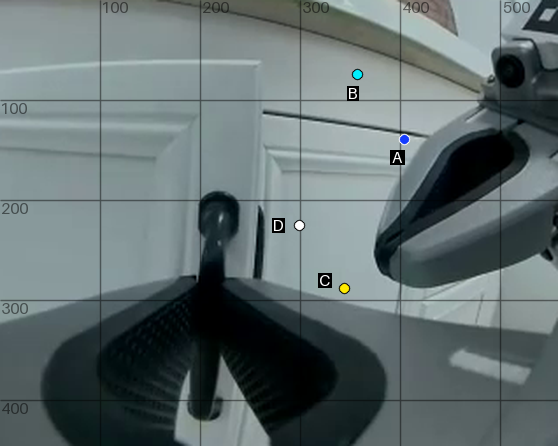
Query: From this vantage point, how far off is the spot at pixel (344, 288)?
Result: roughly 30.4 centimeters
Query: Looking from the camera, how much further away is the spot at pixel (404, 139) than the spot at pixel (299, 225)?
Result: roughly 5.2 centimeters
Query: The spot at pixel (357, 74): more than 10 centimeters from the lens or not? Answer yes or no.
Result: yes
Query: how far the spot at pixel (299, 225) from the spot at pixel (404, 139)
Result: roughly 17.5 centimeters
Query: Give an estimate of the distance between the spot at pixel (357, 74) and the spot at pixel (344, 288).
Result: roughly 23.2 centimeters
